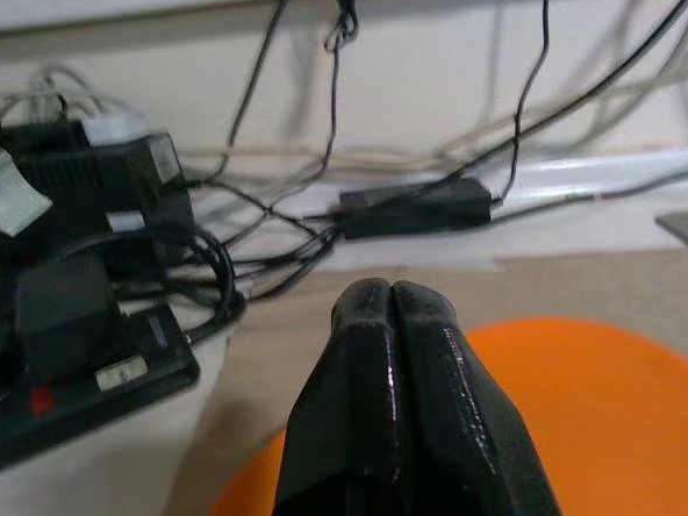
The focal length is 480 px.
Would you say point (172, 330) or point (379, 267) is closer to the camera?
point (172, 330)

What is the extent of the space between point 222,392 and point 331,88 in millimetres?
292

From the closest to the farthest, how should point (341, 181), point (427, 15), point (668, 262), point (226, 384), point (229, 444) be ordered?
point (229, 444) → point (226, 384) → point (668, 262) → point (427, 15) → point (341, 181)

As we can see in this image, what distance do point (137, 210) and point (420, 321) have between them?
0.358 m

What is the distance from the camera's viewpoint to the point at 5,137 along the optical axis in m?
0.391

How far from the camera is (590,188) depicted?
453 millimetres

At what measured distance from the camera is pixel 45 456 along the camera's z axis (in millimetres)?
248

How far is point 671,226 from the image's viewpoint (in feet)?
1.269

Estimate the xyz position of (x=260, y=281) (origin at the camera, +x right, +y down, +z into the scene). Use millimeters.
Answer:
(-64, 18, 361)

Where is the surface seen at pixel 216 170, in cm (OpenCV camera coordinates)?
(-12.5, -8.6, 46.4)

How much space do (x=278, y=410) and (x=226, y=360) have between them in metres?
0.063

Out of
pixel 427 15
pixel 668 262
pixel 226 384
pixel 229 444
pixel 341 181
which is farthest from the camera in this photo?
pixel 341 181

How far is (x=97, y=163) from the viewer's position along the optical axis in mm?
367

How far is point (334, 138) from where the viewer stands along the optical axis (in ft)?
1.501

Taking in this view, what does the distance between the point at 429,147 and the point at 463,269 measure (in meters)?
0.146

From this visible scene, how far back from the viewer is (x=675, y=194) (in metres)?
0.441

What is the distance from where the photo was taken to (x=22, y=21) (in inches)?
16.66

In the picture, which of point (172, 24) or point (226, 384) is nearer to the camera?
point (226, 384)

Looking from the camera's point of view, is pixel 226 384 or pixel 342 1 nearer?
pixel 226 384

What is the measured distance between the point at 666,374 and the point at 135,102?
1.551ft

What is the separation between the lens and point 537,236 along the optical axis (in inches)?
15.76

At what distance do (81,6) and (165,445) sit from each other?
0.386 m

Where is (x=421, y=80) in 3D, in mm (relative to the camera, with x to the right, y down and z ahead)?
(70, -161, 427)
